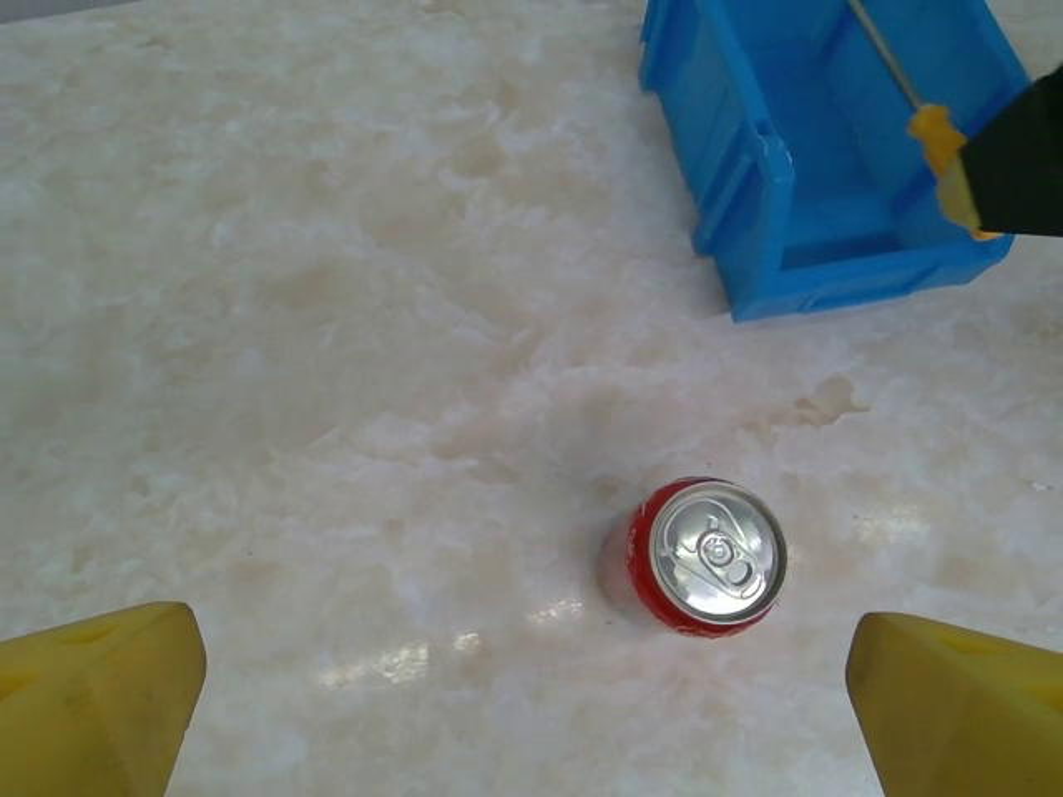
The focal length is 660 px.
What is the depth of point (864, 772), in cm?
33.2
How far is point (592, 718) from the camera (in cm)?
33.8
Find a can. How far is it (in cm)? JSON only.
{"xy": [691, 565], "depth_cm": 25.0}
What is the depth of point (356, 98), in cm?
46.0
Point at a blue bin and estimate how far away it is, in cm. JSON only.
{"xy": [809, 181], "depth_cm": 44.5}
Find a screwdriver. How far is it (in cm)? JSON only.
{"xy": [932, 128], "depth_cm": 30.3}
